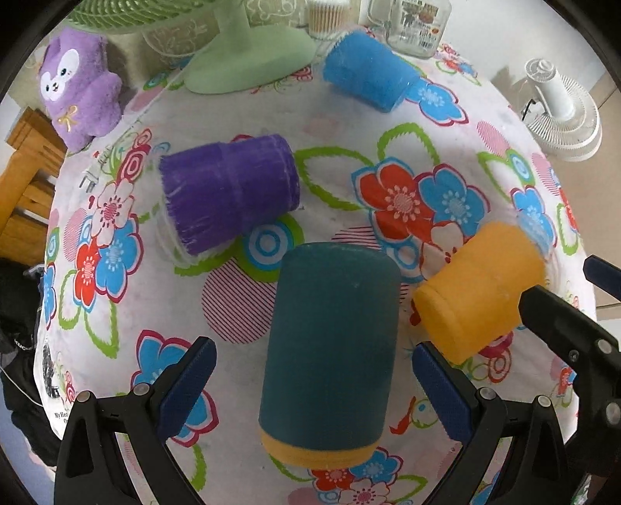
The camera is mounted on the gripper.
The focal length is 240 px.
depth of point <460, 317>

9.9 centimeters

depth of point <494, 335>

10.0 centimeters

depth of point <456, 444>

12.8 centimeters

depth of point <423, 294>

11.9 centimeters

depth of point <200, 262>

15.9 centimeters

